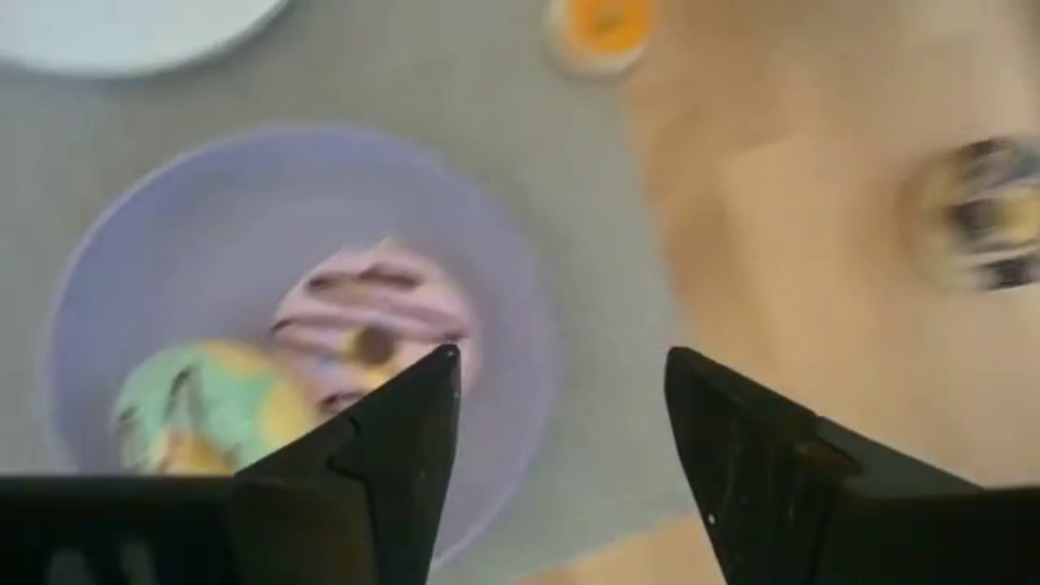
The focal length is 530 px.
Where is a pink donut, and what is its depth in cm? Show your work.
Position in the image: (377, 306)
Edges: (272, 341), (471, 311)
Apparent span = √((471 - 272)² + (341 - 311)²) = 201 px
Physical span ≈ 8.3 cm
Distance = focal length · physical span / apparent span = 530 · 8.3 / 201 = 21.9 cm
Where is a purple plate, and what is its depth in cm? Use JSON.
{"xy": [192, 257], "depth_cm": 22.8}
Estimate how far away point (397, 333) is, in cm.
21.8
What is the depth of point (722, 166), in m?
0.284
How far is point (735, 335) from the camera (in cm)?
28.1
